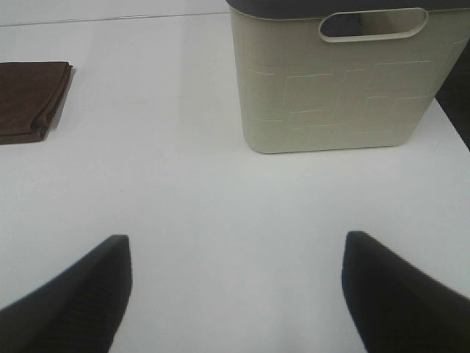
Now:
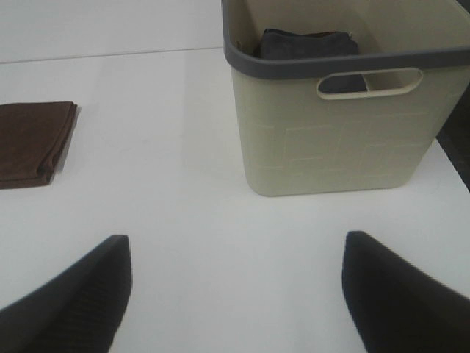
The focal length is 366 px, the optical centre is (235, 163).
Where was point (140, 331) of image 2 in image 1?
[136, 280]
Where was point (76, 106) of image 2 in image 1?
[71, 67]
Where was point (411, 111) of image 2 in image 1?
[415, 58]
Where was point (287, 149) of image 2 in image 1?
[287, 100]
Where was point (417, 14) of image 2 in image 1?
out of view
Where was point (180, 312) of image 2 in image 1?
[176, 262]
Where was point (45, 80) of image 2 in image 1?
[40, 41]
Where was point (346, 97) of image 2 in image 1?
[349, 40]
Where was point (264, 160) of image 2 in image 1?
[263, 113]
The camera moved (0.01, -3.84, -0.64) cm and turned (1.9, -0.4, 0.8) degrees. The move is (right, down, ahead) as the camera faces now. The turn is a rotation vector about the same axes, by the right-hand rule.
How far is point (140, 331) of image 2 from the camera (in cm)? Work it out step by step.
Match in image 1: (136, 280)
Lens distortion: small
Without the rotation = (136, 280) rotated by (-1.9, 0.4, -0.8) degrees = (139, 295)
Disparity in y = 295 - 331 = -36 px
Pixels from centre = 295 - 163 = 132 px
Depth = (focal length * move down - pixels from centre * move ahead) / disparity = (366 * (-3.84) - 132 * (-0.64)) / (-36) = (-1405.44 - (-84.48)) / (-36) = -1320.96 / (-36) = 36.7 cm
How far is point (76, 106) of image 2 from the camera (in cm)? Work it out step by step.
Match in image 1: (71, 67)
Lens distortion: small
Without the rotation = (71, 67) rotated by (-1.9, 0.4, -0.8) degrees = (74, 82)
Disparity in y = 82 - 106 = -24 px
Pixels from centre = 82 - 163 = -81 px
Depth = (focal length * move down - pixels from centre * move ahead) / disparity = (366 * (-3.84) - (-81) * (-0.64)) / (-24) = (-1405.44 - 51.84) / (-24) = -1457.28 / (-24) = 60.7 cm
